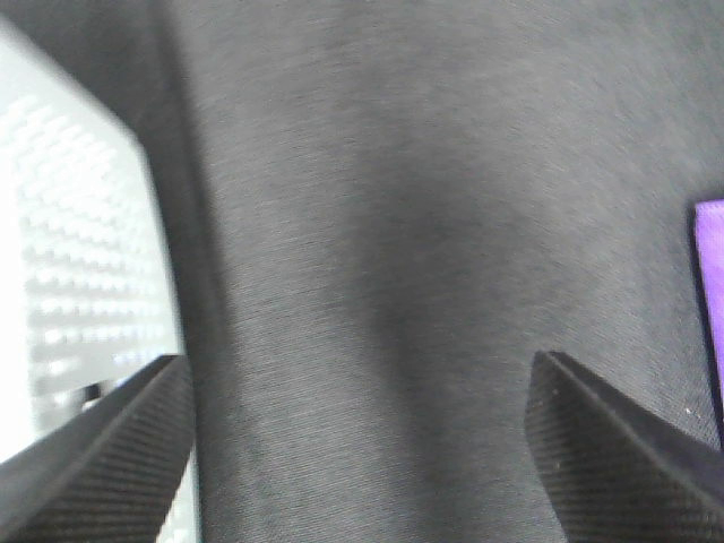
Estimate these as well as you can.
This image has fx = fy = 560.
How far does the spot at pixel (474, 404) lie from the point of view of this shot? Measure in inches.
11.6 in.
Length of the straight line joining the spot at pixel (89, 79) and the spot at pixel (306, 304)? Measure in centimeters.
18.4 cm.
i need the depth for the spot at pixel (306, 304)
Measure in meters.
0.305 m.
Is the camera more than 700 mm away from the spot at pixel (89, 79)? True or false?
False.
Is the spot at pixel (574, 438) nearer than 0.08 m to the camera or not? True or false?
False.
